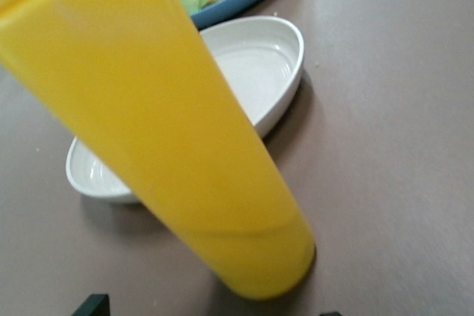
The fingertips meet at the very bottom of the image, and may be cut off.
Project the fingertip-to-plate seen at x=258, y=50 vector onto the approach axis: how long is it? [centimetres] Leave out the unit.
15.5
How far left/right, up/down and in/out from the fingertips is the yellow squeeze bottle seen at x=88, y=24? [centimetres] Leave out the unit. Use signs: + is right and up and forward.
[-2.2, +9.9, -7.7]
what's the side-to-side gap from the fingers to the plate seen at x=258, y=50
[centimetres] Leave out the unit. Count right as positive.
+2.2
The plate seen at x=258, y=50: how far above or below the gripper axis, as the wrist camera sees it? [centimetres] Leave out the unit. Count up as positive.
+14.0
